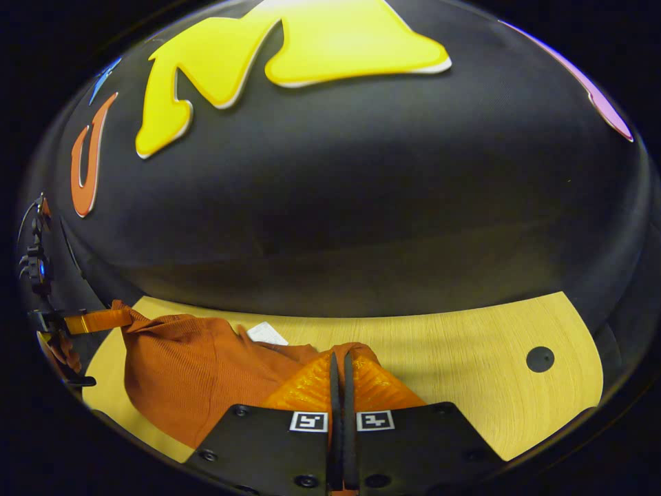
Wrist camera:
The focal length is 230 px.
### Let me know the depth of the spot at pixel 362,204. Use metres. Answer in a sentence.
From the viewpoint of this photo, the spot at pixel 362,204 is 0.200 metres away.

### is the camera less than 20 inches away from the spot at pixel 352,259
Yes.

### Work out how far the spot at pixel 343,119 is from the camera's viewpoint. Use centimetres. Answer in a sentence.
In camera coordinates, the spot at pixel 343,119 has a depth of 15.3 centimetres.

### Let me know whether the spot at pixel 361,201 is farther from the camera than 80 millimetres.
Yes.

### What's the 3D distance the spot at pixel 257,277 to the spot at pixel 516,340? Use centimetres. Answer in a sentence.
The segment joining the spot at pixel 257,277 and the spot at pixel 516,340 has a length of 39.8 centimetres.

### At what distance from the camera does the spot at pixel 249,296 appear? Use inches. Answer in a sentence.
The z-distance from the camera to the spot at pixel 249,296 is 12.8 inches.

